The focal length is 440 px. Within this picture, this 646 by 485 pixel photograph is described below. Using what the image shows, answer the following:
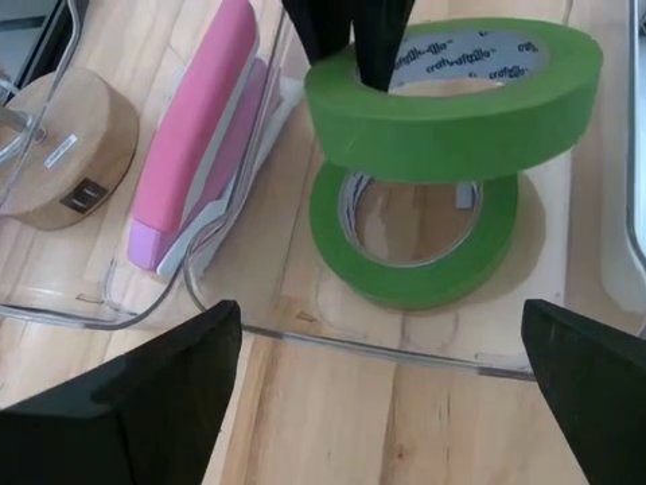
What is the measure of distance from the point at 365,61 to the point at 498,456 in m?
0.19

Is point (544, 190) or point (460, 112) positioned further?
point (544, 190)

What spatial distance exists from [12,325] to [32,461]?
0.37 m

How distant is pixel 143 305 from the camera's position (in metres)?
0.31

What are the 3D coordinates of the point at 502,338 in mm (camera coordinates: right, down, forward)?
(93, 50, 220)

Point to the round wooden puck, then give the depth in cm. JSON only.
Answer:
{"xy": [49, 155], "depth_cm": 36.7}

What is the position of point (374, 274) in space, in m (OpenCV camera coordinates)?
(0.028, 0.017, 0.231)

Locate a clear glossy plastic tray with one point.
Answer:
(115, 306)

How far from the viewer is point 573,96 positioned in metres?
0.13

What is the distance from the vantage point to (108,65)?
42.1 centimetres

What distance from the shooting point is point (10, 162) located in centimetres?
37.9

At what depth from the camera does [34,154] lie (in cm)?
37.3

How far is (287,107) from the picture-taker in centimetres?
32.1

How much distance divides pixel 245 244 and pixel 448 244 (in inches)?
5.18

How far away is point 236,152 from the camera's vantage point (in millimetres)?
290

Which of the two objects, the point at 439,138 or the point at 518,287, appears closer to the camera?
the point at 439,138

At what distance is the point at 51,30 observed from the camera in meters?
0.46

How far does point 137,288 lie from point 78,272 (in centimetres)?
6.2

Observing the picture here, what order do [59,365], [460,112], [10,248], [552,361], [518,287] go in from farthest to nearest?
1. [10,248]
2. [59,365]
3. [518,287]
4. [460,112]
5. [552,361]

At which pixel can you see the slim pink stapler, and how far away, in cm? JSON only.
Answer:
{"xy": [190, 135], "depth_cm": 26.2}
